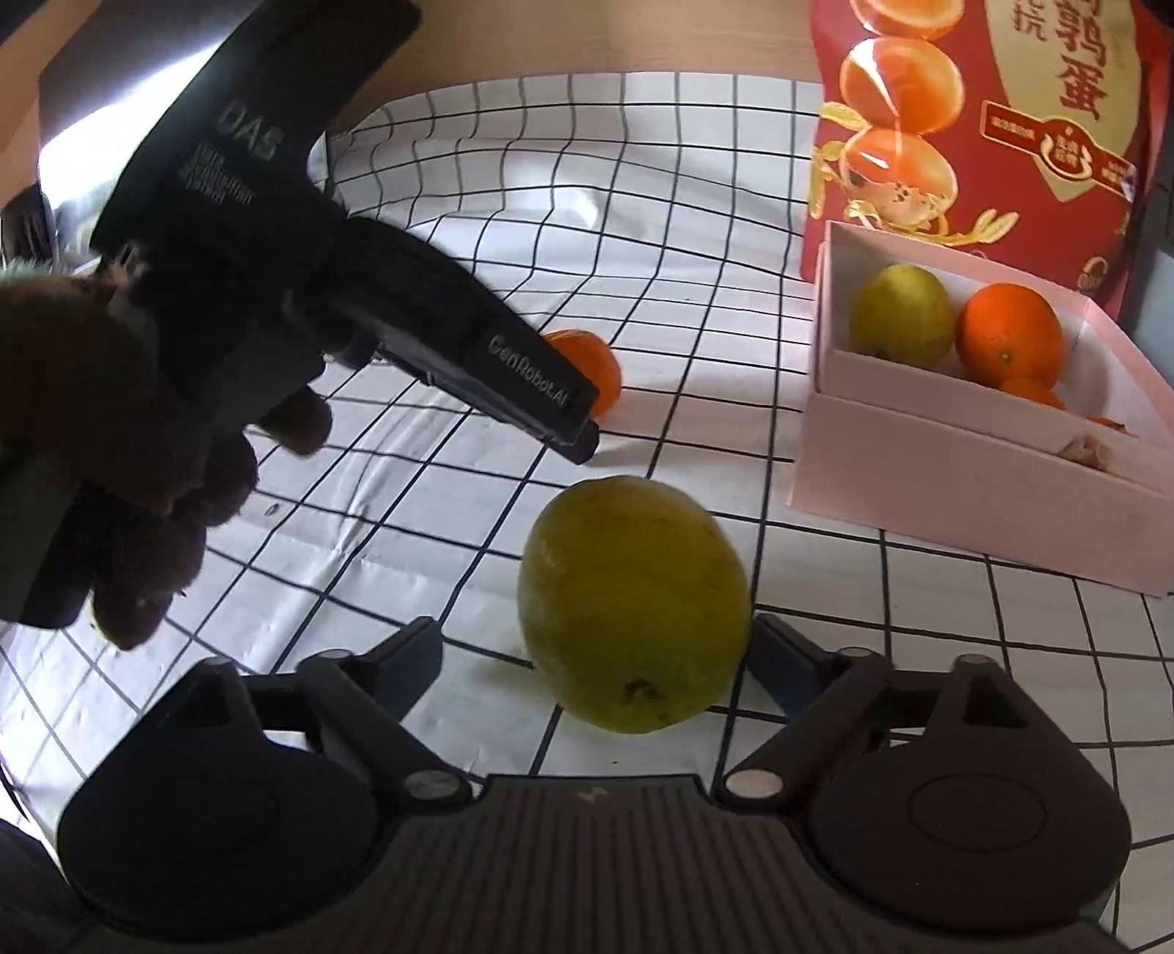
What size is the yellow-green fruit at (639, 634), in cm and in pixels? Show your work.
Physical span ~ 5.7 cm
Opposite edges: (609, 478), (658, 728)
Span in pixels = sqrt((658 - 609)**2 + (728 - 478)**2) = 255 px
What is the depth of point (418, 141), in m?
0.40
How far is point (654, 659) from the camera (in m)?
0.10
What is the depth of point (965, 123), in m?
0.21
